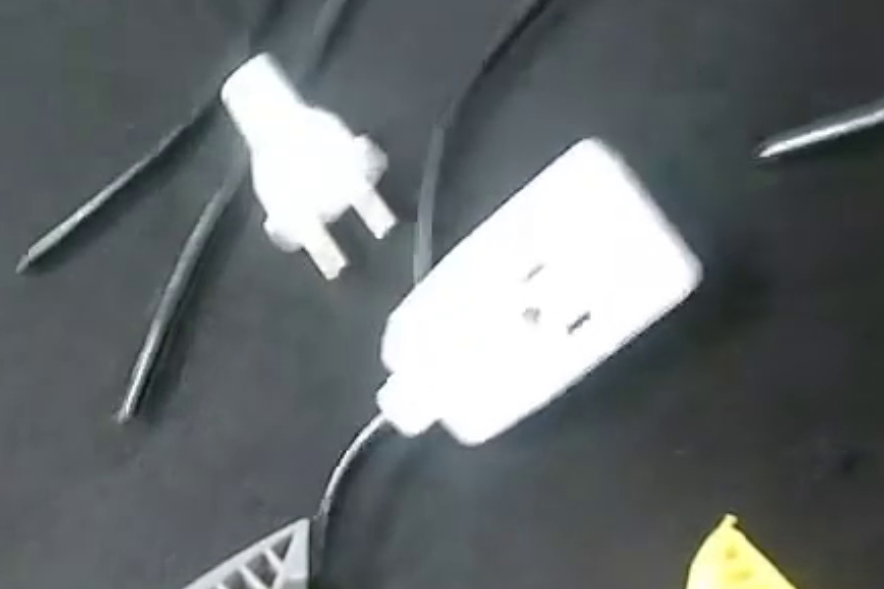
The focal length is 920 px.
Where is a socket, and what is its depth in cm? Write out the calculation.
Position in the image: (550, 304)
Edges: (381, 413), (654, 203)
Apparent size = sqrt((654 - 381)^2 + (413 - 203)^2) = 344 px
Physical size ≈ 6.3 cm
Depth = focal length * physical size / apparent size = 920 * 6.3 / 344 = 16.8 cm
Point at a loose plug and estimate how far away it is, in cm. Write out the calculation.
Position in the image: (302, 172)
Edges: (263, 208), (340, 117)
Apparent size = sqrt((340 - 263)^2 + (208 - 117)^2) = 119 px
Physical size ≈ 2.5 cm
Depth = focal length * physical size / apparent size = 920 * 2.5 / 119 = 19.3 cm
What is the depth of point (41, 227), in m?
0.23
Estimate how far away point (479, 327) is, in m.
0.17
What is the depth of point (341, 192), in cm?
18.9
